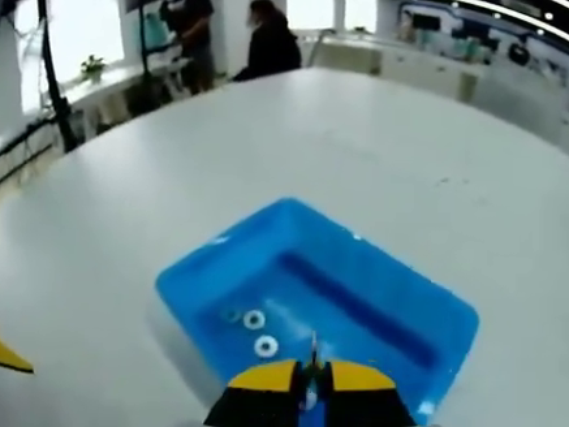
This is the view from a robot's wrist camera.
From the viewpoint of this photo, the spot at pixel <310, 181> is 33.4 centimeters away.
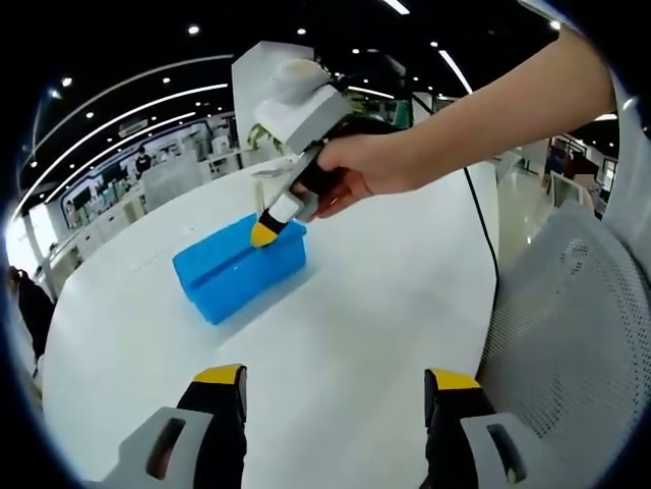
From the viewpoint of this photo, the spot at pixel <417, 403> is 14.1 centimeters away.
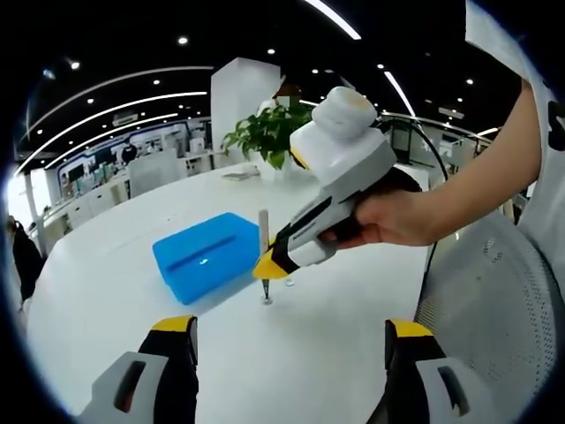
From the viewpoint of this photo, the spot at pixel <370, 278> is 26.2 centimeters away.
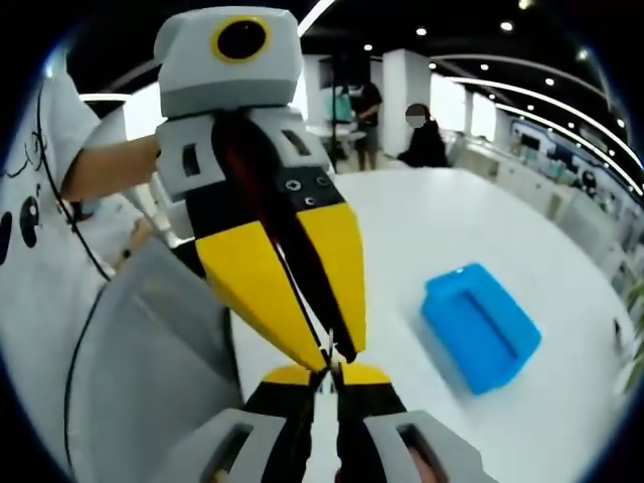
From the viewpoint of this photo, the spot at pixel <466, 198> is 60.6 centimeters away.
